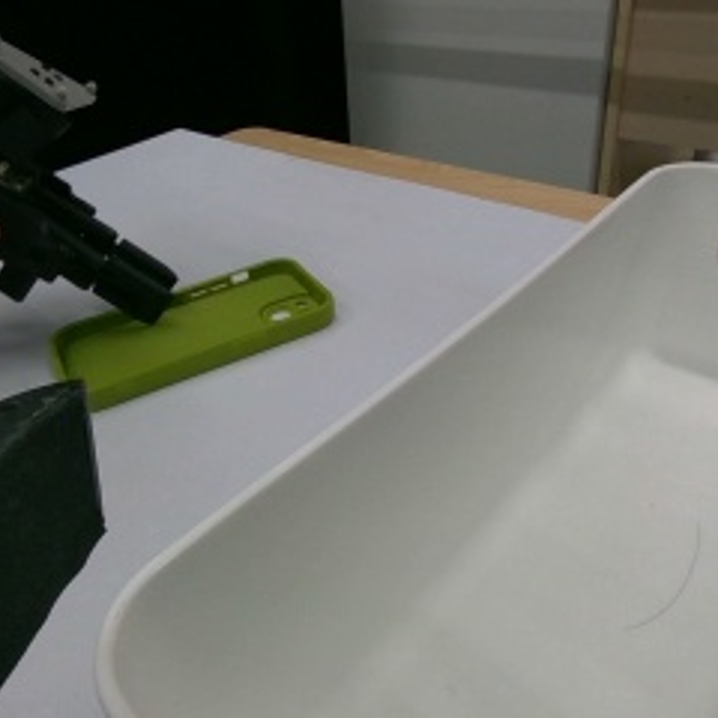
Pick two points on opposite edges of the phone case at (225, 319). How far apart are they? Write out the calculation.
Real size ≈ 15.3 cm
Opposite edges: (59, 375), (323, 287)
Apparent size = √((323 − 59)² + (375 − 287)²) = 278 px
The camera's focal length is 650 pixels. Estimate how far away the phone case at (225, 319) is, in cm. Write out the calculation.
Depth = focal length × real size / apparent size = 650 × 15.3 / 278 = 35.8 cm
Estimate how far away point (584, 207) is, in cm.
50.6
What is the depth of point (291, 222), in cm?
49.1
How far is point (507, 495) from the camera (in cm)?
24.2
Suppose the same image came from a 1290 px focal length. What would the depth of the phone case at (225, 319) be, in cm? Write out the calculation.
Depth = focal length × real size / apparent size = 1290 × 15.3 / 278 = 71.0 cm
